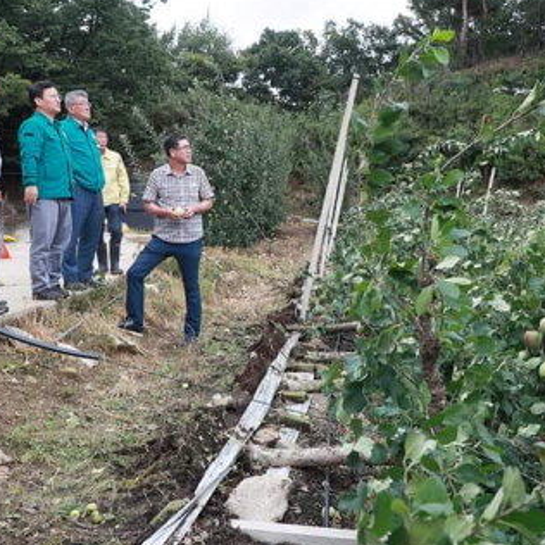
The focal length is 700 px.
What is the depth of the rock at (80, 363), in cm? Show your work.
Edge pixels: (61, 366), (96, 366)
Physical size ≈ 24.2 cm
Size in pixels = 96 − 61 = 35 px
Depth = focal length × physical size / size in pixels = 700 × 24.2 / 35 = 484.0 cm
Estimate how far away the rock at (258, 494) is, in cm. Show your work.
Edge pixels: (225, 502), (288, 502)
Physical size ≈ 22.8 cm
Size in pixels = 288 − 225 = 63 px
Depth = focal length × physical size / size in pixels = 700 × 22.8 / 63 = 253.3 cm
